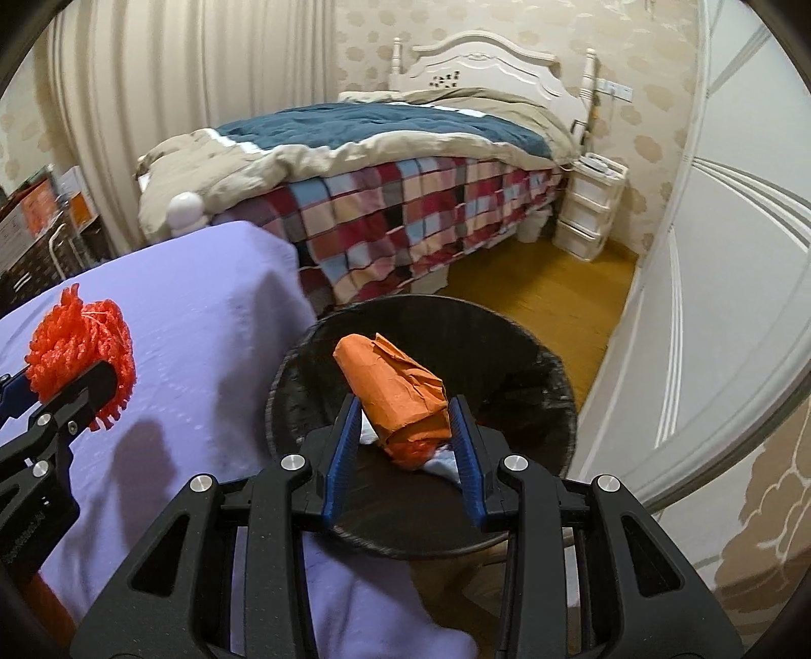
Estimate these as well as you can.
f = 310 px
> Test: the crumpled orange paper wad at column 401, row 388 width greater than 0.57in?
yes
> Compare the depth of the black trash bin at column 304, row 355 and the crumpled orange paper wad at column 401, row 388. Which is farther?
the black trash bin
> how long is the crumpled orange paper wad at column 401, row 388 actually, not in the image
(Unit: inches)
2.1in
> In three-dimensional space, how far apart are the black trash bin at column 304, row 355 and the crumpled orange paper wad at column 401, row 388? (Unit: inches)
7.8in
